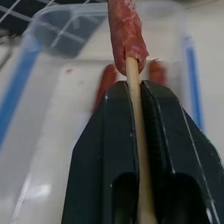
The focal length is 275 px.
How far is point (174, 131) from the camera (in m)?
0.067
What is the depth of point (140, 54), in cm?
10.9
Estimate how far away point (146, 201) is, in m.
0.066
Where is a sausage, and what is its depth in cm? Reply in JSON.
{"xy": [126, 31], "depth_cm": 11.8}
